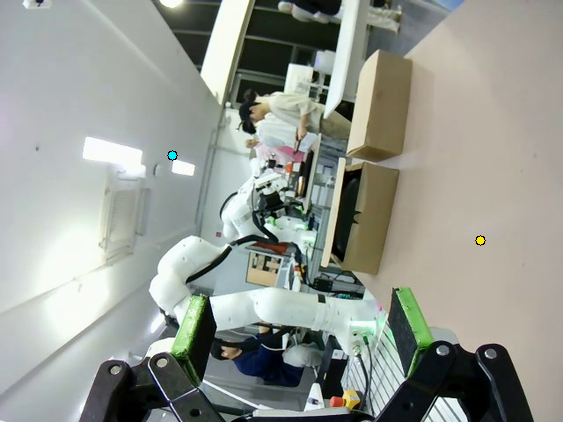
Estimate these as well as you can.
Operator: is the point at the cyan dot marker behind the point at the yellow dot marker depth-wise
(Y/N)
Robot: Y
